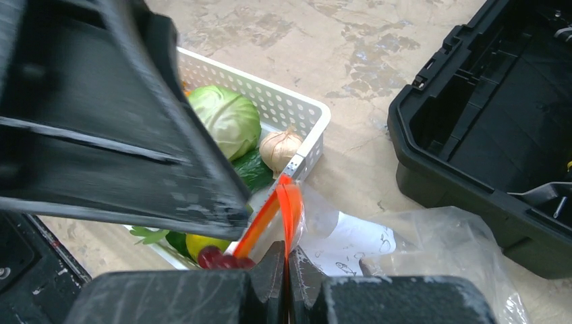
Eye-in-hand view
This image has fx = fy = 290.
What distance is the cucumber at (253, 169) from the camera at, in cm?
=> 33.5 cm, roughly.
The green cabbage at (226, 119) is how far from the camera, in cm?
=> Roughly 31.1 cm from the viewpoint.
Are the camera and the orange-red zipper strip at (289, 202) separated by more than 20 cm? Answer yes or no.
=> no
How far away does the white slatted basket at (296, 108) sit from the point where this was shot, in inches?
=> Its depth is about 13.2 in.
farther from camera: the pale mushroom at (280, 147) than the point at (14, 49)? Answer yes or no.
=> yes
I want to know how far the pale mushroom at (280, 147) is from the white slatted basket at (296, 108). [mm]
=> My estimate is 59 mm.
